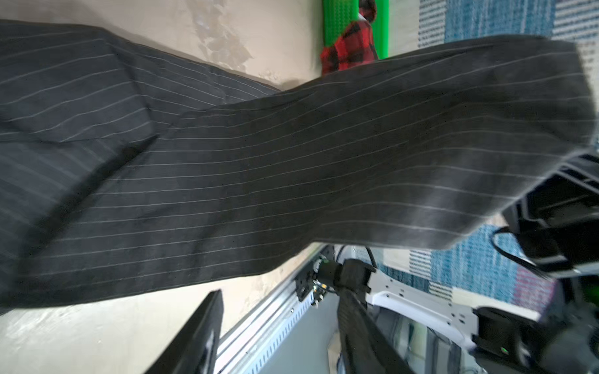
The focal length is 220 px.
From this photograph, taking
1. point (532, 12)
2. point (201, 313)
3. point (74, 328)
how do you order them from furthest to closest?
point (532, 12) → point (74, 328) → point (201, 313)

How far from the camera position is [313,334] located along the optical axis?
0.648m

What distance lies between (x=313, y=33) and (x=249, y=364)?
2.245ft

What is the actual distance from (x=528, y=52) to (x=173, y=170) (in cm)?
27.2

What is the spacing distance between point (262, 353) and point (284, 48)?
0.589m

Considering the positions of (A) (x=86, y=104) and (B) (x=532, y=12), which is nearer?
(A) (x=86, y=104)

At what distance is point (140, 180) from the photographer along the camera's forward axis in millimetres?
206

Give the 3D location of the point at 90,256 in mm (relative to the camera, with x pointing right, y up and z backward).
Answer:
(-187, -58, -184)

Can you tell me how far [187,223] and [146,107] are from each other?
11.8cm

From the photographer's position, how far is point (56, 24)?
17.4 centimetres

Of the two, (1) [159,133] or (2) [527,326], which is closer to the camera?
(1) [159,133]

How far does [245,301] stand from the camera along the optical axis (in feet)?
1.354

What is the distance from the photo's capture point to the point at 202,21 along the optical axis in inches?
11.36

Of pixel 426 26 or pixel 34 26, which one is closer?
pixel 34 26

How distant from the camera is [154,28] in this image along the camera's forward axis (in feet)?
0.788

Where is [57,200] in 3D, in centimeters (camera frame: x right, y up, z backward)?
(-20.2, -1.0, -16.7)

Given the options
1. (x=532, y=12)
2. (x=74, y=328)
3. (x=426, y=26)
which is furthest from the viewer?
(x=426, y=26)

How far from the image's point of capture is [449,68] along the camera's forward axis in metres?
0.137

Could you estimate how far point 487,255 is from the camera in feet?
2.236

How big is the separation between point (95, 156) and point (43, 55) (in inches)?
3.03

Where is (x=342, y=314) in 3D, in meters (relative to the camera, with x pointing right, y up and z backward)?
(0.018, -0.051, -0.099)

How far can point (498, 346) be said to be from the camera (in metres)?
0.417
